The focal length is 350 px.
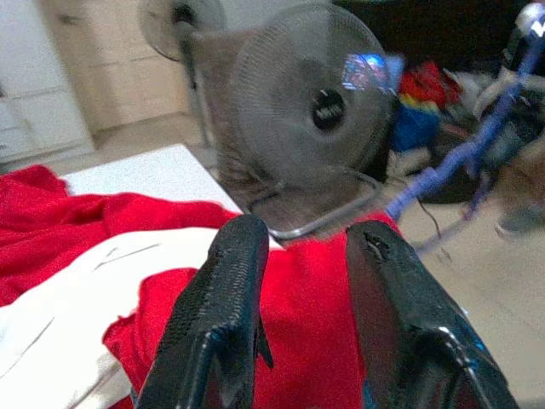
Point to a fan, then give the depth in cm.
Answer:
[315,112], 86.8 cm

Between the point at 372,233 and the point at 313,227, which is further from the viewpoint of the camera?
the point at 313,227

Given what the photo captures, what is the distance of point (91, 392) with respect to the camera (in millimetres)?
301

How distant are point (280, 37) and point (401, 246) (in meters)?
0.796

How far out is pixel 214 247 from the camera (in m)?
0.078

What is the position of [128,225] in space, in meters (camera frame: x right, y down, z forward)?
(-0.181, 0.022, 0.418)

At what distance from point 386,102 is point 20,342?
0.943 m

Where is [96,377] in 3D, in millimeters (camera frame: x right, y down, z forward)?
(-158, 150, 301)

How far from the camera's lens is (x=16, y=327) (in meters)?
0.315

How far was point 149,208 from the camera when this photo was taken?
0.447m

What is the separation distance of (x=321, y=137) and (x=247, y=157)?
0.670 ft

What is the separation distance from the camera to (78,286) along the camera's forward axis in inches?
13.63

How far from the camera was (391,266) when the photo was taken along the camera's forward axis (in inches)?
2.79

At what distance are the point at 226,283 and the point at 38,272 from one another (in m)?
0.398

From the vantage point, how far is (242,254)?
0.240ft

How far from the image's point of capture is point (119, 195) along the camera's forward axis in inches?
18.00

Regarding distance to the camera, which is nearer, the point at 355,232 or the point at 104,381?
the point at 355,232
